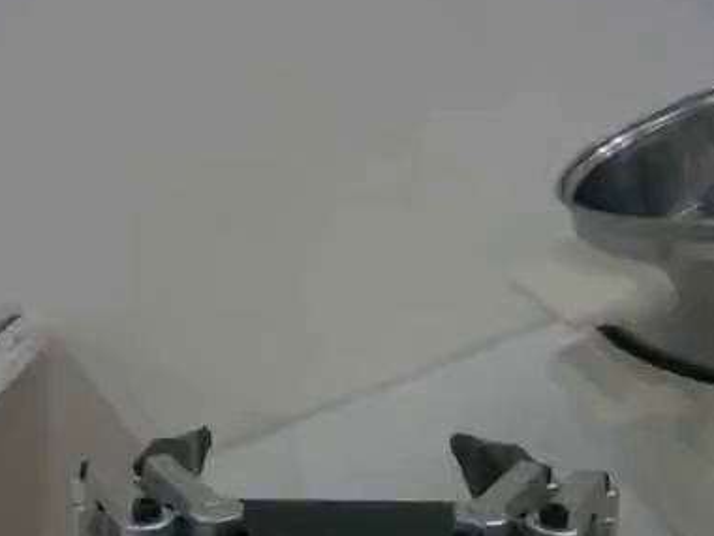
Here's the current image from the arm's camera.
The range from the camera to the surface at (x=404, y=198) is 63.9 cm.
The distance from the camera to the surface at (x=639, y=510) is 41.9 cm.
Measured point to point, the surface at (x=404, y=198) and the surface at (x=639, y=510) are 34.7 cm apart.
The distance separating the surface at (x=423, y=198) and the surface at (x=213, y=138) is roughly 21.9 cm.
Relative to the camera, the surface at (x=171, y=51) sits at a depth of 57.5 cm.
The camera is separated from the surface at (x=423, y=198) by 64.2 cm.
From the lens, the surface at (x=213, y=138) is about 60.1 cm away.
